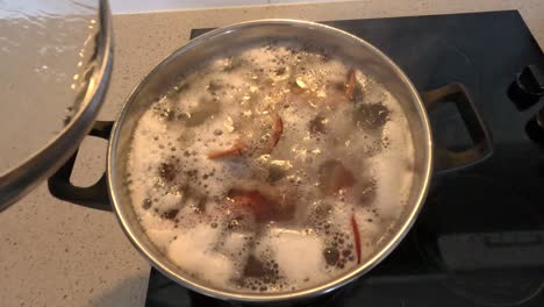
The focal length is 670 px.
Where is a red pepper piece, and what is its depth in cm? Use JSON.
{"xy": [356, 236], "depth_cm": 60.4}
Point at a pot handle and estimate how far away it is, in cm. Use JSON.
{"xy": [79, 192], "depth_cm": 58.0}
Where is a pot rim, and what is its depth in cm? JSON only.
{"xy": [270, 295], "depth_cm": 53.3}
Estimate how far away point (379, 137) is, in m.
0.663
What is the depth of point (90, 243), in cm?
69.7
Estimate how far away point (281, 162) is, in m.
0.651
